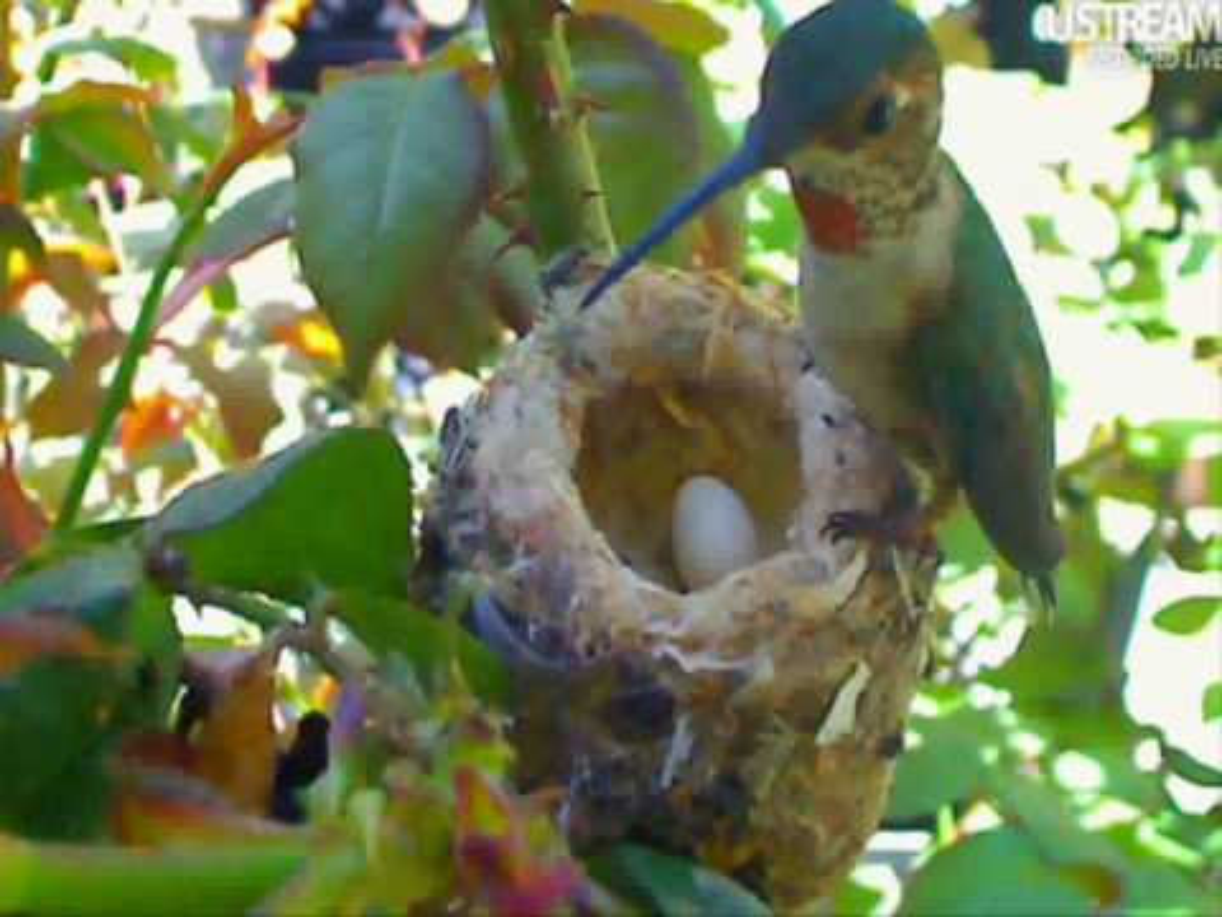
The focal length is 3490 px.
the point at [113, 655] camera distance	28.6 centimeters
the white egg at pixel [711, 531] camera distance	40.5 centimeters
the green leaf at pixel [385, 199] camera distance	34.3 centimeters
the point at [731, 760] camera distance	35.4 centimeters
the plant stem at pixel [131, 360] camera distance	35.6 centimeters
